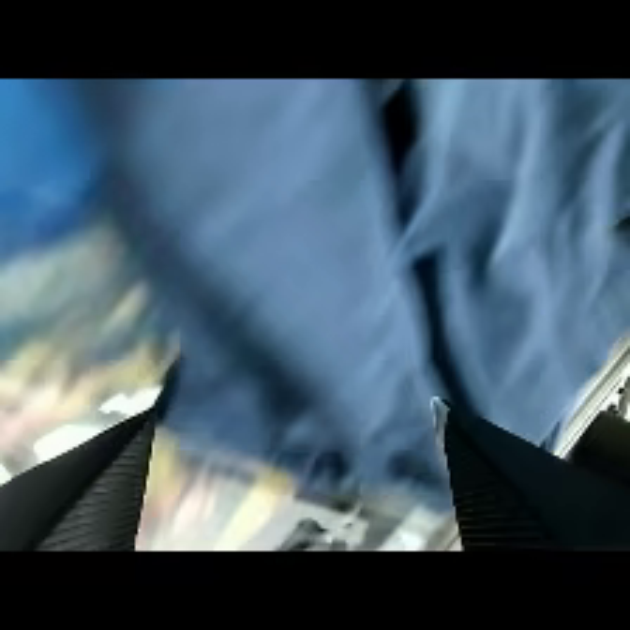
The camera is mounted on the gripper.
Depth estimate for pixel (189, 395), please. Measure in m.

0.227m

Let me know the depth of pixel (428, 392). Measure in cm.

37.6cm

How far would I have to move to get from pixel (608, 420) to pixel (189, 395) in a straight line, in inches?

19.6in

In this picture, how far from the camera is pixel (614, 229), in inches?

20.3in

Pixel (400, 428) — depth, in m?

0.366m

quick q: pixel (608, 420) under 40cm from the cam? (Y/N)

N

